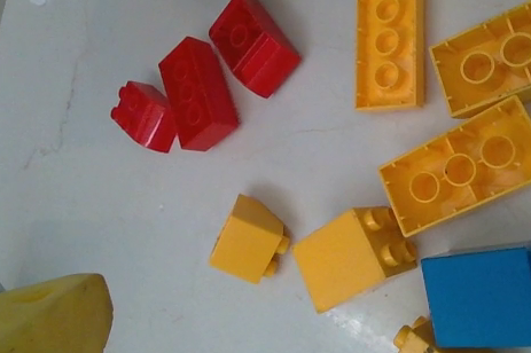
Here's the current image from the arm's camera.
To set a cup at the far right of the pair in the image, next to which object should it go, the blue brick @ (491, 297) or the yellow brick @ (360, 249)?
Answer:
the blue brick
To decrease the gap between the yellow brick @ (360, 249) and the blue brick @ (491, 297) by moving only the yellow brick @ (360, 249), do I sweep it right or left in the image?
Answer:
right
